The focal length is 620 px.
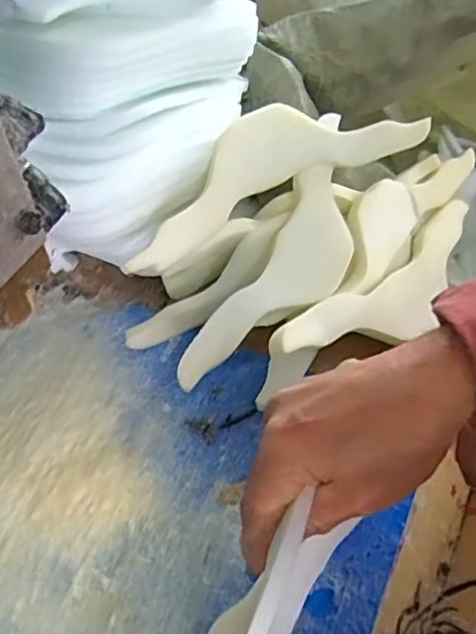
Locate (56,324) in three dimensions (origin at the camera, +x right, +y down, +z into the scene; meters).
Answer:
(-0.152, 0.006, 0.514)

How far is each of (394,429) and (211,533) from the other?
17.4 centimetres

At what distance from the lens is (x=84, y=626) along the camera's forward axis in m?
0.371

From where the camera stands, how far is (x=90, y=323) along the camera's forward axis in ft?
1.666

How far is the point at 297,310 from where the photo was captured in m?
0.453

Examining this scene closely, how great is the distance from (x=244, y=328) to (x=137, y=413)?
0.101 metres

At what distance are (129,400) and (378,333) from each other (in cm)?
19.4

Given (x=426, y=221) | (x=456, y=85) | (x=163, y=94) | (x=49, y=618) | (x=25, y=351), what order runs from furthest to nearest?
(x=456, y=85), (x=426, y=221), (x=25, y=351), (x=163, y=94), (x=49, y=618)

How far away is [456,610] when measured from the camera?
449 millimetres

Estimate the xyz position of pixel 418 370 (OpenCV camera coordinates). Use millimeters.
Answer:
(81, 24, 280)

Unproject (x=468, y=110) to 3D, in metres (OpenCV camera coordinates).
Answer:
(0.353, -0.317, 0.947)

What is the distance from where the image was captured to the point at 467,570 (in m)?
0.465

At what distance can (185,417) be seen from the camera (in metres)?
0.453

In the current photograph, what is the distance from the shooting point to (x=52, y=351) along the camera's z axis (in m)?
0.488

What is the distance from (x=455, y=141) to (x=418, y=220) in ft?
1.536

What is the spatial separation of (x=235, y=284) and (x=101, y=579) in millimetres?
229

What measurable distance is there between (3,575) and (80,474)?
0.075 meters

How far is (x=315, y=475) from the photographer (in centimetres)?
29.1

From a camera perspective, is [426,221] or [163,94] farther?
[426,221]

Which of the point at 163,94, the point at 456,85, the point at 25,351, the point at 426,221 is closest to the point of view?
the point at 163,94

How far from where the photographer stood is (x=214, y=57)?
45.2cm

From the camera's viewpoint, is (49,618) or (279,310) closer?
(49,618)

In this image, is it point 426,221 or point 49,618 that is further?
point 426,221
